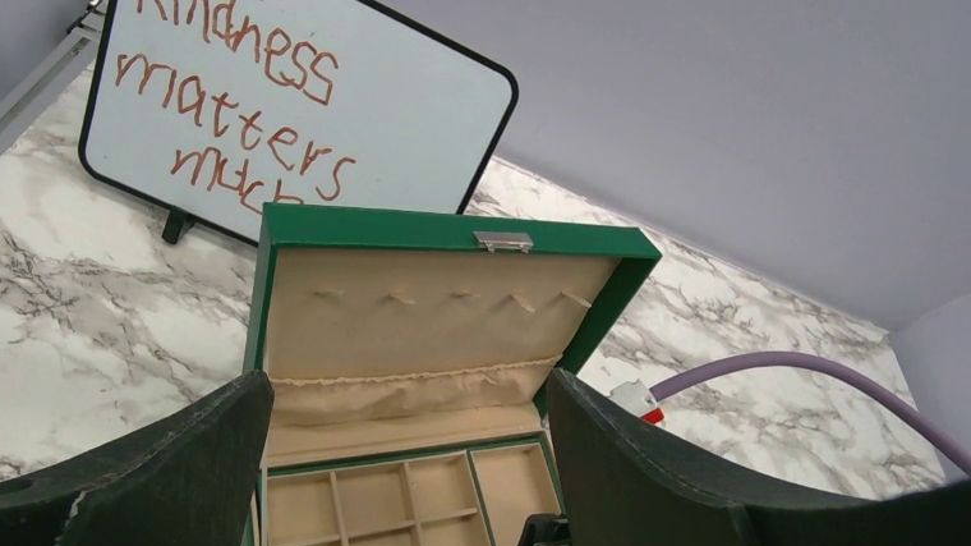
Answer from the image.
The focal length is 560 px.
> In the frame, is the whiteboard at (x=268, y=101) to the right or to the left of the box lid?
Left.
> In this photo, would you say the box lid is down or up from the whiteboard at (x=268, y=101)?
Down.
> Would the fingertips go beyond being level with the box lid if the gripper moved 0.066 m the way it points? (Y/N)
N.
